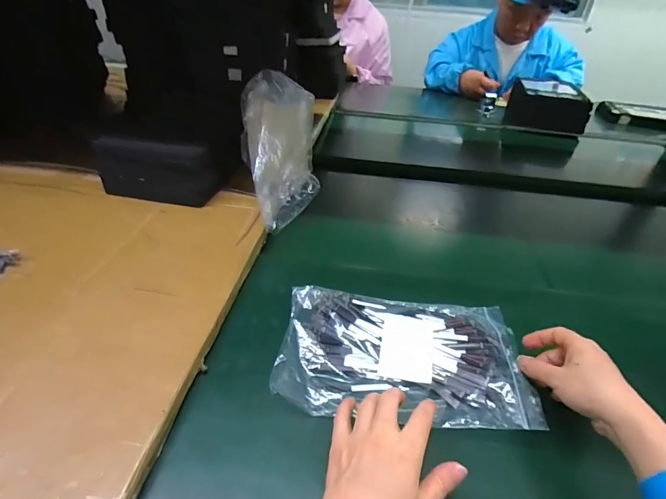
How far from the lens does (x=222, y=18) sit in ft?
2.76

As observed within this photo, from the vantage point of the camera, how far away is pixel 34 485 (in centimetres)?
24.7

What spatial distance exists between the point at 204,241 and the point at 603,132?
112.9cm

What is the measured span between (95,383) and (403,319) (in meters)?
0.29

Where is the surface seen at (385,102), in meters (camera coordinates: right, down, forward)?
(0.212, -0.584, 1.480)

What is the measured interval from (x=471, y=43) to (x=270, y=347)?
1355mm

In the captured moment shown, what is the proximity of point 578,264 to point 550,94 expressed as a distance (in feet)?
2.15

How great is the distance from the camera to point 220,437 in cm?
29.4

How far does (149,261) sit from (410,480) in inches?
14.05

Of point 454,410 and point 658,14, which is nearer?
point 454,410

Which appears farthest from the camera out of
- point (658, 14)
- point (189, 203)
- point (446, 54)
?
point (658, 14)

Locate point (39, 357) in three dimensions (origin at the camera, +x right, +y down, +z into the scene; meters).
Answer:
(-0.246, 0.091, 0.309)

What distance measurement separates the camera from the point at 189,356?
1.090ft

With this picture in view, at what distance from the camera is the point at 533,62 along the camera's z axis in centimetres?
125.9

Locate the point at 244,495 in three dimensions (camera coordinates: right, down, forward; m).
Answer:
(-0.064, 0.178, 0.261)

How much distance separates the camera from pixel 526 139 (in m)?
1.13

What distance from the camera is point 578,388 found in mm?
267

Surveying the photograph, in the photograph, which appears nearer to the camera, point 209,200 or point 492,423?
point 492,423

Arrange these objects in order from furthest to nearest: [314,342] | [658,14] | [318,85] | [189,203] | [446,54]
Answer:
[658,14] → [446,54] → [318,85] → [189,203] → [314,342]

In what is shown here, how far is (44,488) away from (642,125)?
1.42 meters

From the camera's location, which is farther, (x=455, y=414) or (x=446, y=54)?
(x=446, y=54)

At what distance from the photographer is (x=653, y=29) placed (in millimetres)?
1793

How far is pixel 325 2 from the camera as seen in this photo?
3.110 feet
